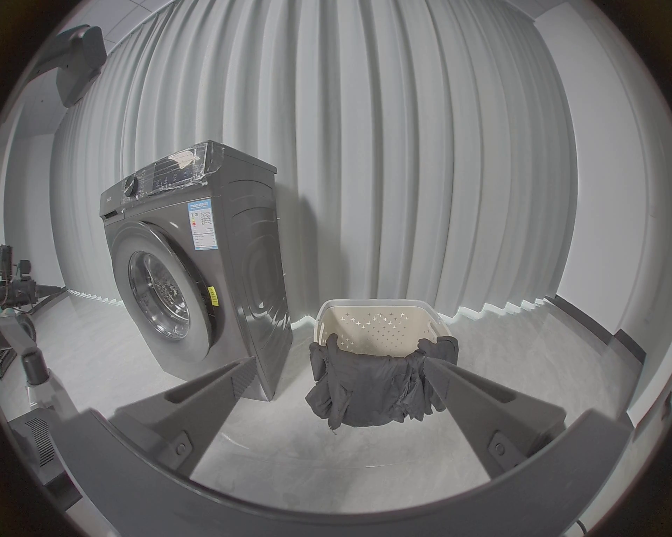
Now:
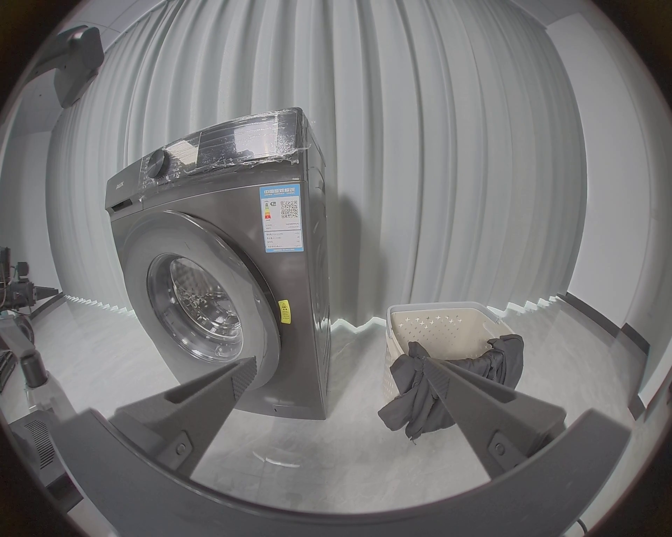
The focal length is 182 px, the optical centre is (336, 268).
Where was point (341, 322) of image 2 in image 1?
[308, 318]
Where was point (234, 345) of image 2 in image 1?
[187, 324]
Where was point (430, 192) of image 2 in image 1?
[389, 191]
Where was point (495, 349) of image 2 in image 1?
[419, 349]
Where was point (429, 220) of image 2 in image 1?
[389, 219]
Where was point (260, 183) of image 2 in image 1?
[188, 200]
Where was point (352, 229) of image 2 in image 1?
[311, 229]
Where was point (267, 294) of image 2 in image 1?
[198, 282]
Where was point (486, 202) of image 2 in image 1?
[453, 200]
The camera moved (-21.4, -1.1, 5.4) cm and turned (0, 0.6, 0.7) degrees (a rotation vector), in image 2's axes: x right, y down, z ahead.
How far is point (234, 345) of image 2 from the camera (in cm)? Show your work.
In image 1: (187, 324)
Lens distortion: too large to triangulate
Depth by eye ≈ 43.3 cm
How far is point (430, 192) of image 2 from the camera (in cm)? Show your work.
In image 1: (389, 191)
Lens distortion: too large to triangulate
Depth by eye ≈ 80.1 cm
